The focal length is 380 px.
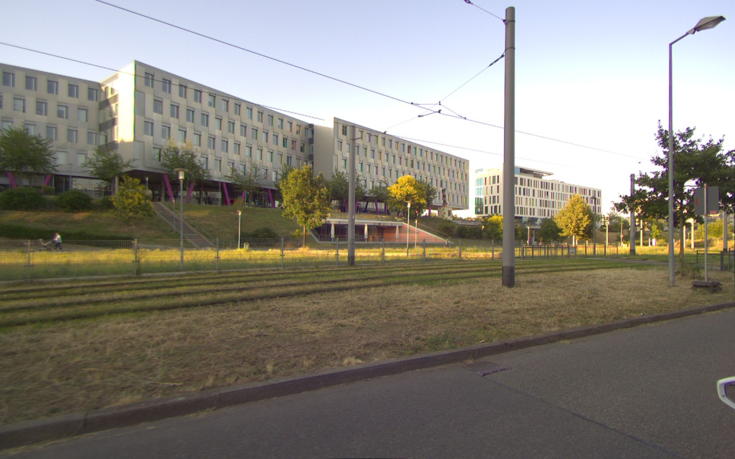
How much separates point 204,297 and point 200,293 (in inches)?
25.0

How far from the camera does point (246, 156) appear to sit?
7484cm

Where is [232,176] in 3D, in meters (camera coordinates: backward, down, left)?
(-63.32, -8.97, 23.13)

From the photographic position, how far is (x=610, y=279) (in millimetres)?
11298

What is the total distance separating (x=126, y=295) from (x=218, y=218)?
162 ft

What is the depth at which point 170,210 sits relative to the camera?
5287cm

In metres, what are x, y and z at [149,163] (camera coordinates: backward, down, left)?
(-60.00, -10.44, 35.08)

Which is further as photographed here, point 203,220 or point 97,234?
point 203,220

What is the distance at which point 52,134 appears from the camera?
63130 millimetres

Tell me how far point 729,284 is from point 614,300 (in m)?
6.00

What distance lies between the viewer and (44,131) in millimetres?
62458

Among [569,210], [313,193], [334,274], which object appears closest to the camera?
[334,274]

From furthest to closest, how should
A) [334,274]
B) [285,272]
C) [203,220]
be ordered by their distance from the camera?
[203,220], [285,272], [334,274]

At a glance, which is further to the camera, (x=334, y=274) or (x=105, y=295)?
(x=334, y=274)

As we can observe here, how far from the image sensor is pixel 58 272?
1322cm

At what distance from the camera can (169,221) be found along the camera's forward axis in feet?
162

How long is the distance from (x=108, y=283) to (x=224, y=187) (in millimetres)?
65177

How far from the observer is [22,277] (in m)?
10.6

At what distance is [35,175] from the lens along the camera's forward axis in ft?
205

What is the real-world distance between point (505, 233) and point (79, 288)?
10.9 meters

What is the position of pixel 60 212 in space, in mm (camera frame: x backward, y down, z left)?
(-44342, -2210, 36439)

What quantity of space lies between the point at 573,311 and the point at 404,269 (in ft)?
23.0

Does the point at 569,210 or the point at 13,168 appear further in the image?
the point at 569,210
